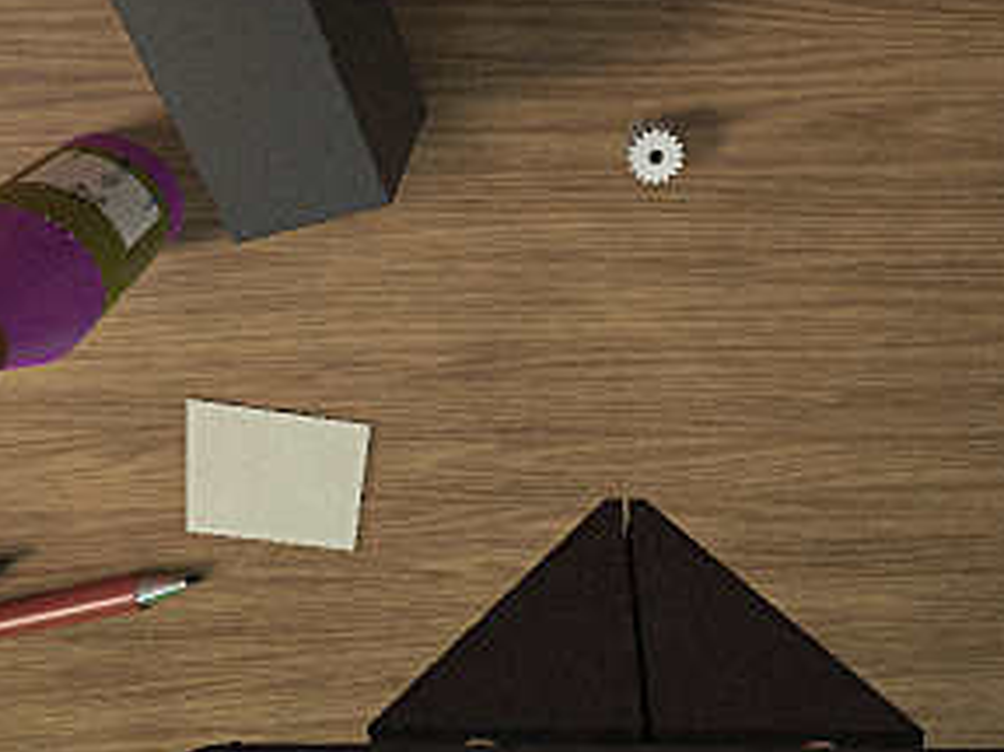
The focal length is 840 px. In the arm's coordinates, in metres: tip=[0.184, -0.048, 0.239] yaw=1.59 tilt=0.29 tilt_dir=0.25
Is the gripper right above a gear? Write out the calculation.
Gear: at (655, 155)
Where the gripper would land: (577, 170)
Error right in the picture ≈ 0.030 m
Error up in the picture ≈ 0.008 m
Picture right, in the arm's axes = (cos(yaw), sin(yaw)) = (cos(1.59), sin(1.59)) = (-0.019, 1.000)
Picture up, in the arm's axes = (-sin(yaw), cos(yaw)) = (-1.000, -0.019)
Move = error right * picture right + error up * picture up = 0.030 * (-0.019, 1.000) + 0.008 * (-1.000, -0.019) = (-0.009, 0.030) m
Goal = tip + move = (0.184, -0.048) + (-0.009, 0.030) = (0.175, -0.018) m
Length of the move = sqrt((-0.009)^2 + 0.030^2) = 0.031 m
Lined up (within 0.02 m)? 0.031 >= 0.02, so no
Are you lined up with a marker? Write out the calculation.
Marker: at (71, 606)
Where the gripper would land: (577, 170)
Error right in the picture ≈ -0.251 m
Error up in the picture ≈ -0.218 m
Picture right, in the arm's axes = (cos(yaw), sin(yaw)) = (cos(1.59), sin(1.59)) = (-0.019, 1.000)
Picture up, in the arm's axes = (-sin(yaw), cos(yaw)) = (-1.000, -0.019)
Move = error right * picture right + error up * picture up = -0.251 * (-0.019, 1.000) + (-0.218) * (-1.000, -0.019) = (0.223, -0.247) m
Goal = tip + move = (0.184, -0.048) + (0.223, -0.247) = (0.407, -0.295) m
Length of the move = sqrt(0.223^2 + (-0.247)^2) = 0.333 m
Lined up (within 0.02 m)? 0.333 >= 0.02, so no
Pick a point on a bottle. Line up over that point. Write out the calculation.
Bottle: at (26, 271)
Where the gripper would land: (577, 170)
Error right in the picture ≈ -0.167 m
Error up in the picture ≈ 0.003 m
Picture right, in the arm's axes = (cos(yaw), sin(yaw)) = (cos(1.59), sin(1.59)) = (-0.019, 1.000)
Picture up, in the arm's axes = (-sin(yaw), cos(yaw)) = (-1.000, -0.019)
Move = error right * picture right + error up * picture up = -0.167 * (-0.019, 1.000) + 0.003 * (-1.000, -0.019) = (0.000, -0.167) m
Goal = tip + move = (0.184, -0.048) + (0.000, -0.167) = (0.184, -0.215) m
Length of the move = sqrt(0.000^2 + (-0.167)^2) = 0.167 m
Lined up already (within 0.02 m)? 0.167 >= 0.02, so no
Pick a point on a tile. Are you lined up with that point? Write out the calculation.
Tile: at (274, 473)
Where the gripper would land: (577, 170)
Error right in the picture ≈ -0.146 m
Error up in the picture ≈ -0.150 m
Picture right, in the arm's axes = (cos(yaw), sin(yaw)) = (cos(1.59), sin(1.59)) = (-0.019, 1.000)
Picture up, in the arm's axes = (-sin(yaw), cos(yaw)) = (-1.000, -0.019)
Move = error right * picture right + error up * picture up = -0.146 * (-0.019, 1.000) + (-0.150) * (-1.000, -0.019) = (0.153, -0.143) m
Goal = tip + move = (0.184, -0.048) + (0.153, -0.143) = (0.337, -0.191) m
Length of the move = sqrt(0.153^2 + (-0.143)^2) = 0.209 m
Lined up (within 0.02 m)? 0.209 >= 0.02, so no
